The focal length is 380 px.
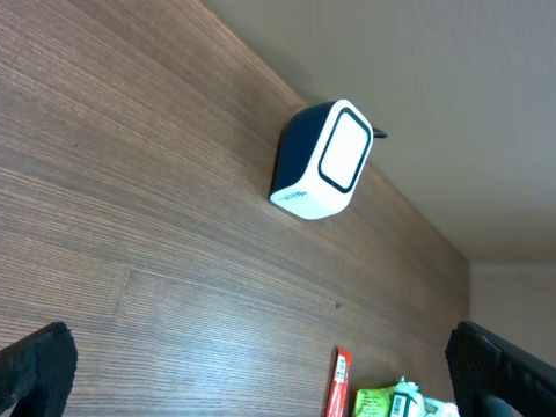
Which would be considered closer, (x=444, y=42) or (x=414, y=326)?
(x=444, y=42)

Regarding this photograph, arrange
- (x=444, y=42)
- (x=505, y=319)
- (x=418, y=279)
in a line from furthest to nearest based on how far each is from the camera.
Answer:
1. (x=505, y=319)
2. (x=418, y=279)
3. (x=444, y=42)

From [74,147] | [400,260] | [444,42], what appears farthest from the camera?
[400,260]

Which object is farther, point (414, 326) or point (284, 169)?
point (414, 326)

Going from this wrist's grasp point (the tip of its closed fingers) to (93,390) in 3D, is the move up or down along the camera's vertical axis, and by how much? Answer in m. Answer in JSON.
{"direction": "down", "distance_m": 0.099}

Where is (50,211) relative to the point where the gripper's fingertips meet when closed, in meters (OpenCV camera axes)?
(-0.157, -0.032, 0.165)

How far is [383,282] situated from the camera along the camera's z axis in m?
0.63

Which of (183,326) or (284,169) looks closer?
(183,326)

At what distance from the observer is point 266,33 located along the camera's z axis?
1.392ft

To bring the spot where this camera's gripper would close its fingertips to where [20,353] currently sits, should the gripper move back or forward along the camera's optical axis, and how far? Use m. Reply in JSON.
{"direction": "back", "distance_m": 0.022}

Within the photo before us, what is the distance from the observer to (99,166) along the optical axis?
289 mm

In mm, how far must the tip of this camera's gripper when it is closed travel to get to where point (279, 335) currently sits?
349

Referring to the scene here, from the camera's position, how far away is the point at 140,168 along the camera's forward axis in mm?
317

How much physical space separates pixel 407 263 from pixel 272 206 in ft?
1.25

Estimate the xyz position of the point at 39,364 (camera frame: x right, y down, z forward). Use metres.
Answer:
(-0.052, 0.034, 0.079)

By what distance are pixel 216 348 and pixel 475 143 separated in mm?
447

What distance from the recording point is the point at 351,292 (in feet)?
1.81

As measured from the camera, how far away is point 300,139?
418 millimetres

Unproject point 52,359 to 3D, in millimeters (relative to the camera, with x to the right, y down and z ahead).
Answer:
(-52, 35, 84)

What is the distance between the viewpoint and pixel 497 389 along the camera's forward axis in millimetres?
78

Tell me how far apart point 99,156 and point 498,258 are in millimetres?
950

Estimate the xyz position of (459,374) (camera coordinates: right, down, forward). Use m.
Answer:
(0.044, 0.040, 0.092)

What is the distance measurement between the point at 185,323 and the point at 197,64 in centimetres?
25.4

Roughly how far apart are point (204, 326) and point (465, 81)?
0.39 metres

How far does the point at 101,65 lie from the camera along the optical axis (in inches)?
11.83

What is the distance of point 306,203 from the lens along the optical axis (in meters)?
0.43

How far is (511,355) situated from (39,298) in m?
0.27
